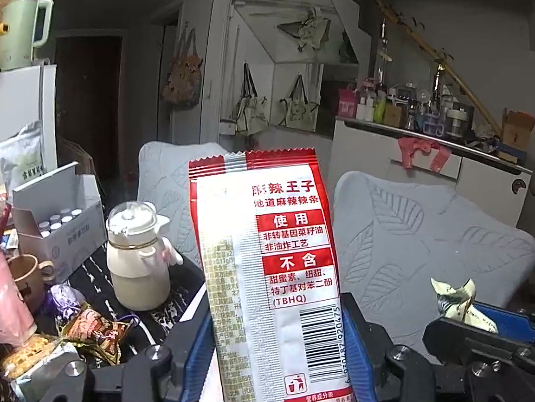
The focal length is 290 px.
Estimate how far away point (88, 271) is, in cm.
47.5
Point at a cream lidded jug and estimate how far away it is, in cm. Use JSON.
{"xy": [138, 262], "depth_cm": 36.3}
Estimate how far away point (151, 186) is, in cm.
72.8
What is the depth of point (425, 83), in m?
1.497
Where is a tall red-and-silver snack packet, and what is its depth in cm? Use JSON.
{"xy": [277, 304], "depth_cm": 10.1}
